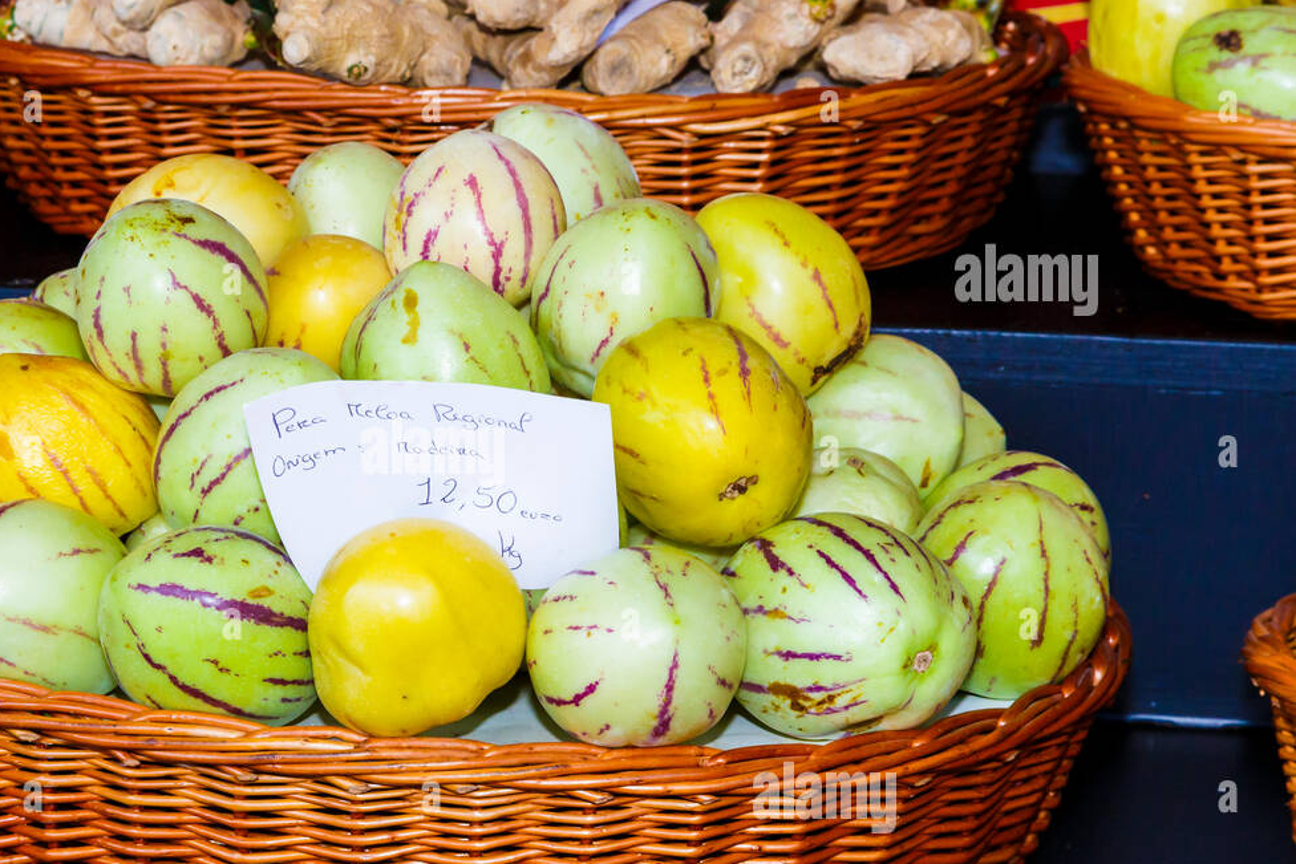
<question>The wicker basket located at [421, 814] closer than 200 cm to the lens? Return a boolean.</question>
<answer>True</answer>
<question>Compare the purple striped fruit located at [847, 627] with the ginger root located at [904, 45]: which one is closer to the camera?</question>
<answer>The purple striped fruit.</answer>
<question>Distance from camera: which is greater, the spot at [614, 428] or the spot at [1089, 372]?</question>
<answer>The spot at [1089, 372].</answer>
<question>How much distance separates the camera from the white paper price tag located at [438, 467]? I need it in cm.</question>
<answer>93 cm.</answer>
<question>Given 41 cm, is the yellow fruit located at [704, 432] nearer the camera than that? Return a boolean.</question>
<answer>False</answer>
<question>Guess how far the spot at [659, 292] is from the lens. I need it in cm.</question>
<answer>95 cm.</answer>
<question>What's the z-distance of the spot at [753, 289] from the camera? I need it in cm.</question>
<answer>99 cm.</answer>
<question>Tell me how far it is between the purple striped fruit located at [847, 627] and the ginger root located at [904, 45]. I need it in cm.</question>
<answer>38 cm.</answer>
